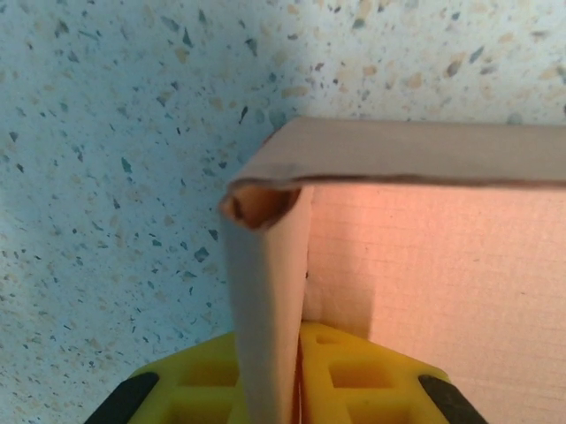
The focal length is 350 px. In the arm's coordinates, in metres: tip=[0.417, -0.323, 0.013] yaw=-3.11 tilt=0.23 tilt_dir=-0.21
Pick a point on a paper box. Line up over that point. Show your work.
Paper box: at (424, 266)
Where the gripper would land: (289, 333)
Offset right in the image ≈ 0.031 m
Offset up in the image ≈ 0.026 m
Image right, in the arm's axes = (cos(yaw), sin(yaw)) = (cos(-3.11), sin(-3.11)) = (-1.000, -0.032)
Image up, in the arm's axes = (-sin(yaw), cos(yaw)) = (0.032, -1.000)
Move = offset right · image right + offset up · image up = 0.031 · (-1.000, -0.032) + 0.026 · (0.032, -1.000) = (-0.030, -0.027) m
Target = tip + move = (0.417, -0.323) + (-0.030, -0.027) = (0.387, -0.350) m
Length of the move = √((-0.030)² + (-0.027)²) = 0.040 m
Lined up before moving (within 0.02 m)? 0.040 ≥ 0.02, so no
